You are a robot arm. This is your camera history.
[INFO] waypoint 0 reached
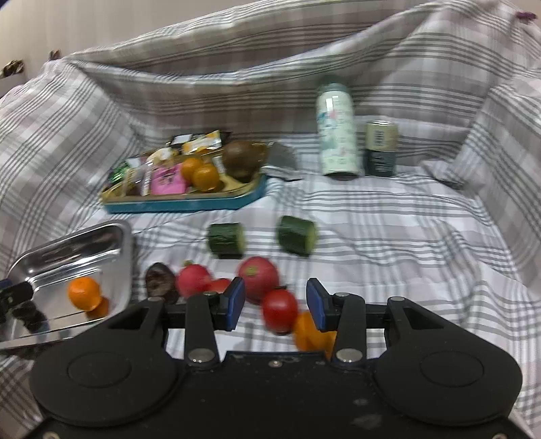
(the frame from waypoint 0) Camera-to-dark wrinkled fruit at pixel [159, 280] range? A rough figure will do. around 22 cm
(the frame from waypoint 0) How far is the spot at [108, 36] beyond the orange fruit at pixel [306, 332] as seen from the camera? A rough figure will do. around 22 cm
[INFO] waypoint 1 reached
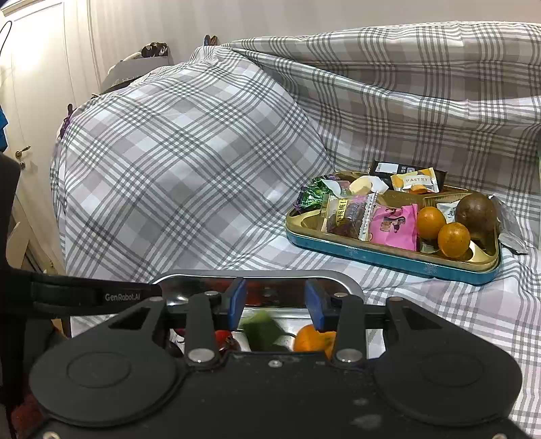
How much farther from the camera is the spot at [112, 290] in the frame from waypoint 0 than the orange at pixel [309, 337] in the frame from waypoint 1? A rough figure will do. 6 cm
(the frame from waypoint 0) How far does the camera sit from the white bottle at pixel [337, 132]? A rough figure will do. around 38 cm
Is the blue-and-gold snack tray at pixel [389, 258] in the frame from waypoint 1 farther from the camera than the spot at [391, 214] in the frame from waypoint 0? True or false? false
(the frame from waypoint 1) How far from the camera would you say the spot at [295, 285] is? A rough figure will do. around 25 cm
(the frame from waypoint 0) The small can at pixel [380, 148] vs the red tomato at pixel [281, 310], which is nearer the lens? the red tomato
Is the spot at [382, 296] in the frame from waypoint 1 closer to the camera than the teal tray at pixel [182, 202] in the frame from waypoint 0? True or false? true
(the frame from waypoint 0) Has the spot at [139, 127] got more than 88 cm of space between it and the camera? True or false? false
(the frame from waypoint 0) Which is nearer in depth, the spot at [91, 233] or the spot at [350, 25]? the spot at [91, 233]
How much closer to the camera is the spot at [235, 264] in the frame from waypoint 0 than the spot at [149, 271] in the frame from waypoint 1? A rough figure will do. 6 cm
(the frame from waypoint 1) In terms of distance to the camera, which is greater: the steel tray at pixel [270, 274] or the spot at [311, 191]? the spot at [311, 191]
